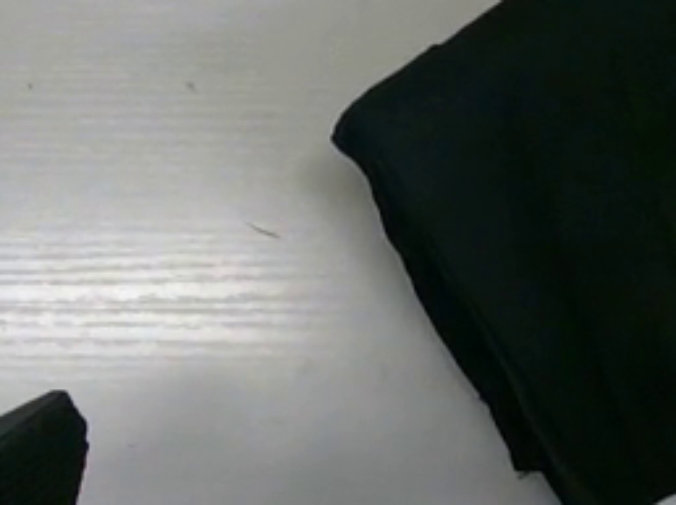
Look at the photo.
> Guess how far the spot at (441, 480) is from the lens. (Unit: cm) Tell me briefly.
The estimated depth of the spot at (441, 480) from the camera is 37.6 centimetres.
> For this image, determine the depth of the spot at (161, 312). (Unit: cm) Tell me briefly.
The spot at (161, 312) lies at roughly 36.9 centimetres from the camera.
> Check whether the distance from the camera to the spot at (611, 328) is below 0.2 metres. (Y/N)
N
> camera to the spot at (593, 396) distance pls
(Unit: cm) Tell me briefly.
From the viewpoint of this photo, the spot at (593, 396) is 34.2 centimetres away.
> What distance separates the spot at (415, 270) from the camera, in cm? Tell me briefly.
The spot at (415, 270) is at a depth of 37.4 centimetres.
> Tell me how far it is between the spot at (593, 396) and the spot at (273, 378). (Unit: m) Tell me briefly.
The spot at (593, 396) and the spot at (273, 378) sit about 0.113 metres from each other.
